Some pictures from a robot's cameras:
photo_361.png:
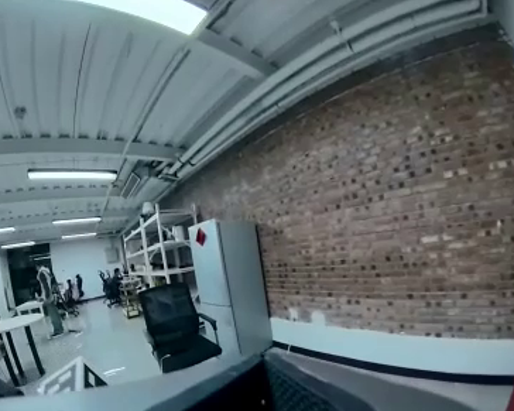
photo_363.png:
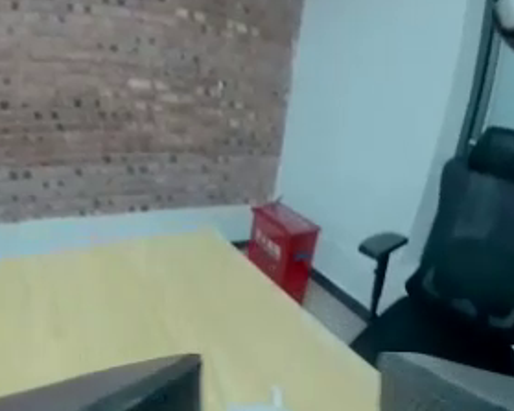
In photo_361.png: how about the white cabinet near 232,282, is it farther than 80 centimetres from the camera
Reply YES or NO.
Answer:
YES
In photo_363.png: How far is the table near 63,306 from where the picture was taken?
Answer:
The estimated depth of the table near 63,306 from the camera is 36 centimetres.
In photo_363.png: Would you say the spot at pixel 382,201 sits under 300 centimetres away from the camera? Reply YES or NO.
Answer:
YES
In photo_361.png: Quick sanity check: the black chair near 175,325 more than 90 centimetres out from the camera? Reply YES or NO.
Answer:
YES
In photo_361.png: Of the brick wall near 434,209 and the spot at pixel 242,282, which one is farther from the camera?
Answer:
For the spot at pixel 242,282 versus the brick wall near 434,209, the deeper object is the spot at pixel 242,282.
